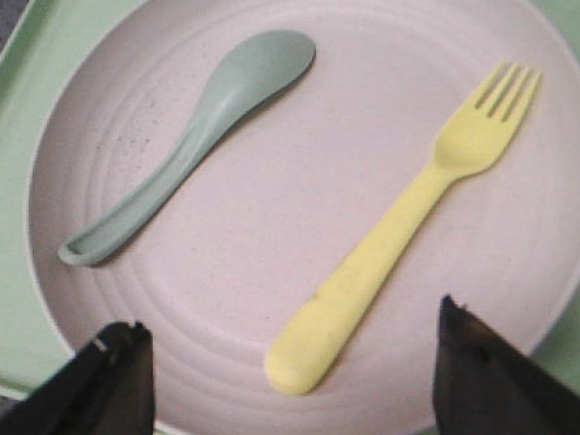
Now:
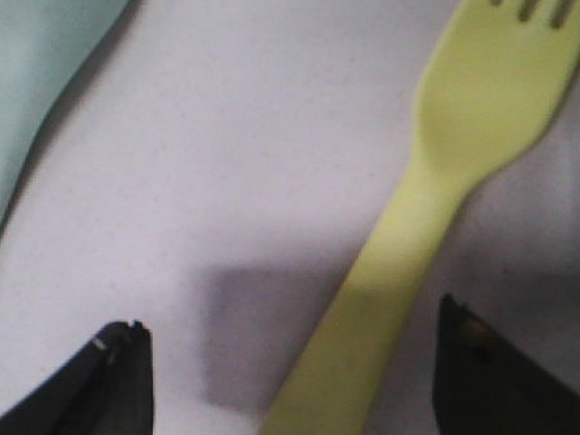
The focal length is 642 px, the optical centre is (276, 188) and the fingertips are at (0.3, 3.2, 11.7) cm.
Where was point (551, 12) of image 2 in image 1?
[501, 115]
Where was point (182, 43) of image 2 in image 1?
[317, 102]
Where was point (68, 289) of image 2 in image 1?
[221, 208]
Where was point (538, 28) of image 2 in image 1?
[495, 120]
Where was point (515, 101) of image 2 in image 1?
[481, 147]
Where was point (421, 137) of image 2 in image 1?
[433, 155]
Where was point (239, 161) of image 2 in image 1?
[336, 157]
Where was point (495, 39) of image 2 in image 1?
[474, 122]
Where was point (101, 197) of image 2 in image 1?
[254, 164]
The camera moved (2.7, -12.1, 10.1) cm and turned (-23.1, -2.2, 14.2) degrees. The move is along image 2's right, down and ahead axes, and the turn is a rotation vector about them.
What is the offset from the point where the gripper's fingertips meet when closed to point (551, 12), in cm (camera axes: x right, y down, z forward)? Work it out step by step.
In image 1: (501, 115)
Lens distortion: small
With the camera's turn undone = (501, 115) rotated by (23.1, 2.2, -14.2) degrees = (503, -248)
Shift in y = -248 - 12 = -260 px
Pixels from centre = -248 - 188 = -436 px
Depth = (focal length * move down - pixels from centre * move ahead) / shift = (642 * (-12.1) - (-436) * 10.1) / (-260) = (-7768.2 - (-4403.6)) / (-260) = -3364.6 / (-260) = 12.9 cm
Right of the camera = (x - centre x) * depth / focal length = (551 - 276) * 12.9 / 642 = 5.5 cm
Down from the camera = (y - centre y) * depth / focal length = (12 - 188) * 12.9 / 642 = -3.5 cm
From the fingertips = (right, down, depth) - fingertips = (5.5, -3.5, 12.9) - (0.3, 3.2, 11.7) = (5.2, -6.7, 1.2) cm
Between the fingers? no
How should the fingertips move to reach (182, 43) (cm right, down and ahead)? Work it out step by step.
In image 1: (317, 102)
Lens distortion: small
With the camera's turn undone = (317, 102) rotated by (23.1, 2.2, -14.2) degrees = (289, -204)
Shift in y = -204 - 43 = -247 px
Pixels from centre = -204 - 188 = -392 px
Depth = (focal length * move down - pixels from centre * move ahead) / shift = (642 * (-12.1) - (-392) * 10.1) / (-247) = (-7768.2 - (-3959.2)) / (-247) = -3809 / (-247) = 15.4 cm
Right of the camera = (x - centre x) * depth / focal length = (182 - 276) * 15.4 / 642 = -2.3 cm
Down from the camera = (y - centre y) * depth / focal length = (43 - 188) * 15.4 / 642 = -3.5 cm
From the fingertips = (right, down, depth) - fingertips = (-2.3, -3.5, 15.4) - (0.3, 3.2, 11.7) = (-2.6, -6.7, 3.7) cm
Between the fingers? no
